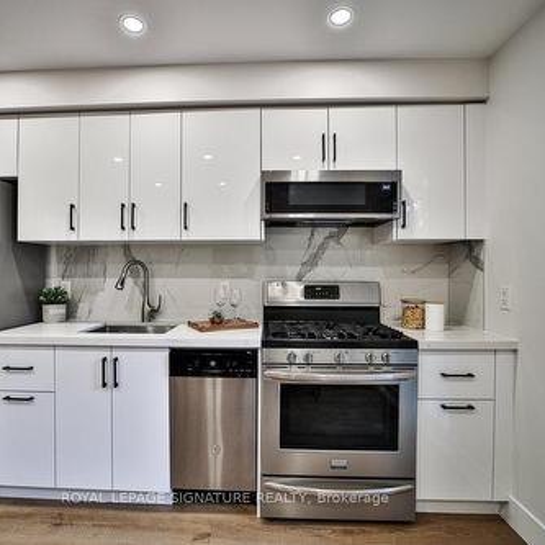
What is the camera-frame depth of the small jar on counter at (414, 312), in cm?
220.7
